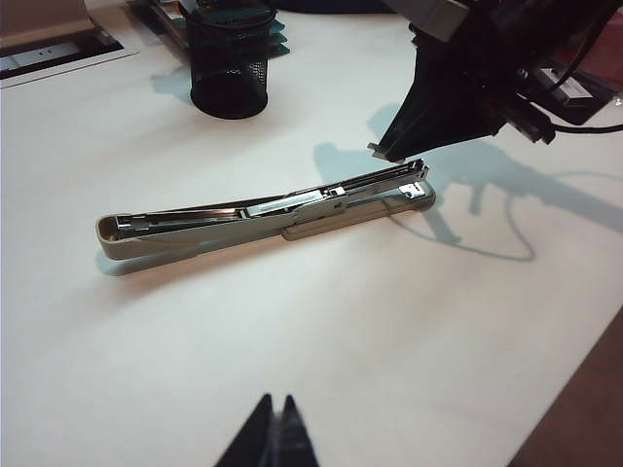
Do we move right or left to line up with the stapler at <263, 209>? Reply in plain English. Horizontally, the stapler at <263, 209> is offset from the gripper to the left.
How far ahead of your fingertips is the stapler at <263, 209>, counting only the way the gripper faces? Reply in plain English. Looking down the gripper's axis, the fingertips are behind the stapler at <263, 209> by 25.6 cm.
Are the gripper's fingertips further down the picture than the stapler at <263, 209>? Yes.
